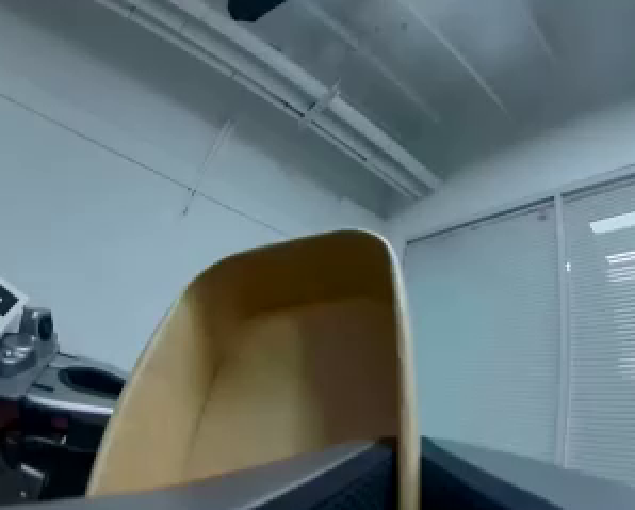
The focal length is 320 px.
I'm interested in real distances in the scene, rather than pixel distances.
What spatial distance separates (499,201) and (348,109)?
37.07 inches

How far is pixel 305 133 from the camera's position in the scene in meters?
2.16

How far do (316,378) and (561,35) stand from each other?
229.1 centimetres

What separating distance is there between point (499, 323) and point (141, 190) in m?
1.85

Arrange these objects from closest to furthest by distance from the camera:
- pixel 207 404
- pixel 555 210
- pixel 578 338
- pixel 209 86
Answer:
pixel 207 404 → pixel 578 338 → pixel 555 210 → pixel 209 86

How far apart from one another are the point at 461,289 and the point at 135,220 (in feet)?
5.49

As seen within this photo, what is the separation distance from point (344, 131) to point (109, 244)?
4.363 ft

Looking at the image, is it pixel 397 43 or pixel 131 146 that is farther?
pixel 397 43

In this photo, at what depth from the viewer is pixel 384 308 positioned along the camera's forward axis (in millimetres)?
157

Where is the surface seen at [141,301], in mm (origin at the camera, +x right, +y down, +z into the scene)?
(-832, 207, 1481)

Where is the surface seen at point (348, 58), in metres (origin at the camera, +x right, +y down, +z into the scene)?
(0.162, -1.351, 2.054)

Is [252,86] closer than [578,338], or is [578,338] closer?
[578,338]

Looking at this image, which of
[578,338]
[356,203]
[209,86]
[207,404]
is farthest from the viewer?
[356,203]

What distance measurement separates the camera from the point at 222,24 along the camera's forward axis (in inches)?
53.77

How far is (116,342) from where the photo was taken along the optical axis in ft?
4.53

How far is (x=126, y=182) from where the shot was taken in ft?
5.14

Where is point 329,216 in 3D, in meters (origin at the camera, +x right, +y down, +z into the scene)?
(0.072, -0.248, 2.091)

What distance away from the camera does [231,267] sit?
0.557ft

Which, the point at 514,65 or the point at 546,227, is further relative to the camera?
the point at 514,65

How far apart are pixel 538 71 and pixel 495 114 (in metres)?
0.39

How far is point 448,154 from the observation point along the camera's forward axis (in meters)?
1.98

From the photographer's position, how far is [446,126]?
2113mm

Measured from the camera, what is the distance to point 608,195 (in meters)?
1.02
